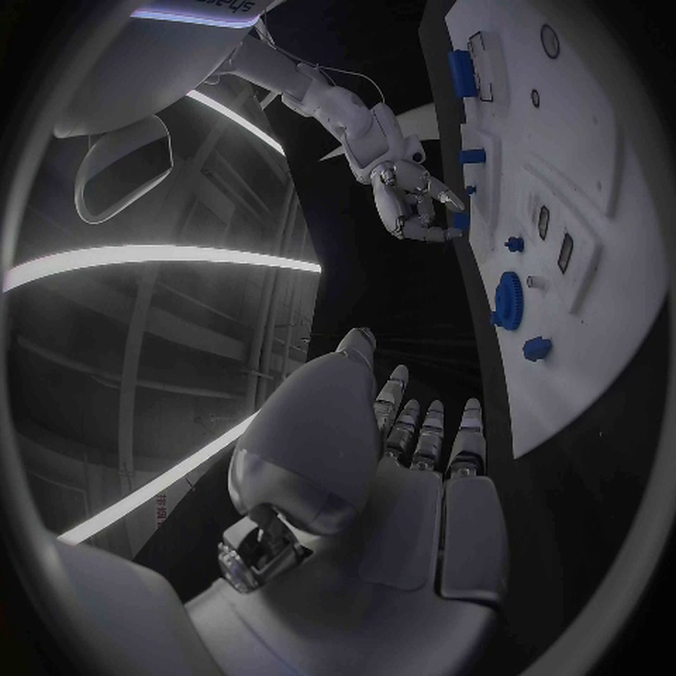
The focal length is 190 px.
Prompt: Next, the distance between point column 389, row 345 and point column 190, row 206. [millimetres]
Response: Roughly 2610 mm in a straight line.

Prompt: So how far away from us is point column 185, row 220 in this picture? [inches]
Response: Maybe 67 in.

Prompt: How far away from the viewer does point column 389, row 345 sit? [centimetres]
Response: Looks like 126 cm.

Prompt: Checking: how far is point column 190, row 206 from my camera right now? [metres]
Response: Around 1.74 m.

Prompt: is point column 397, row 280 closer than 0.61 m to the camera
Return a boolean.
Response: false

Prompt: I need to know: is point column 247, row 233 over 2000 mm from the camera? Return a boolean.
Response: true

